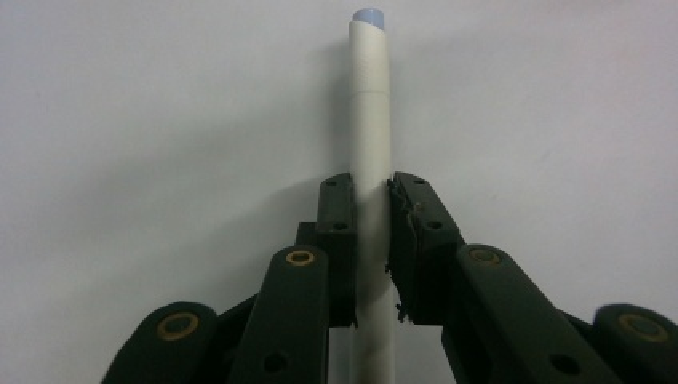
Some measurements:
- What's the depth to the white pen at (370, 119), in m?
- That's 0.100 m.
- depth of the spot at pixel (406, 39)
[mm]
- About 131 mm.
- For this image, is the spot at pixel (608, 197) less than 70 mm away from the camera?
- no
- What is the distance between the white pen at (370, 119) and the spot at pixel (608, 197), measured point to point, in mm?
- It comes to 88 mm.
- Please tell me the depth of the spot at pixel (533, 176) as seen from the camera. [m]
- Depth: 0.120 m.
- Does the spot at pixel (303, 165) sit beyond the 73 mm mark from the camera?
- yes
